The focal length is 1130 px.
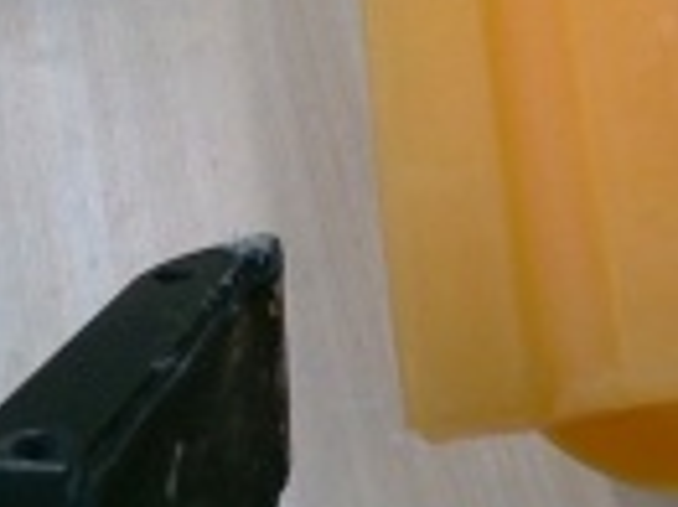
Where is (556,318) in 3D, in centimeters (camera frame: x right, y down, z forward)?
(2.5, 0.8, 12.9)

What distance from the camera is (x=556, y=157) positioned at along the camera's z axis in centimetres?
13.2

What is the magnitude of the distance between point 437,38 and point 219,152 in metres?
0.103

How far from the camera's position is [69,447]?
0.070 m

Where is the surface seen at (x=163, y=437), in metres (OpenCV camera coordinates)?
(-0.011, 0.012, 0.076)

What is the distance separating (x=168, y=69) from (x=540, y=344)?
0.136 meters

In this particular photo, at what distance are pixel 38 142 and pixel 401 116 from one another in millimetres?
125

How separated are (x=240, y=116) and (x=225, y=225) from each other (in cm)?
2.3

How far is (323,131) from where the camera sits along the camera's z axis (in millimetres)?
232

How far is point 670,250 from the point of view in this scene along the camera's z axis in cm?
12.8

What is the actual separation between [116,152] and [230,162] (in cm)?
2.3

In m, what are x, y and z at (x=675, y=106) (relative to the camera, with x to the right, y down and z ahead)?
(0.041, -0.018, 0.131)

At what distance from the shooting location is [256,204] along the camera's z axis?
0.758ft

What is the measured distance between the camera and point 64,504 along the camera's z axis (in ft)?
0.224

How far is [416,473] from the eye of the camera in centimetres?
21.3

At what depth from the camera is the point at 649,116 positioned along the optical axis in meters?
0.132

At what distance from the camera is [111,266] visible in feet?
0.767
